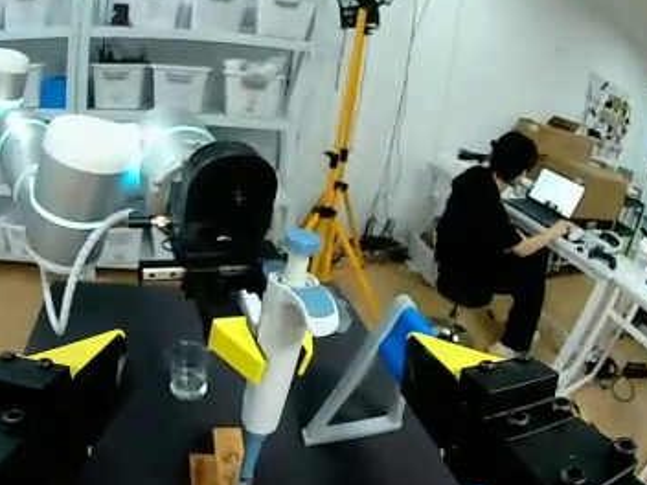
### Estimate depth: the pipette seen at <271, 360>.
Approx. 0.21 m

### Give me the depth of the surface at <561, 272>.
Approx. 3.13 m

### Looking at this photo, what's the depth of the surface at <215, 15>?
Approx. 1.58 m

### Distance of the surface at <554, 342> from the lens?
Approx. 2.15 m

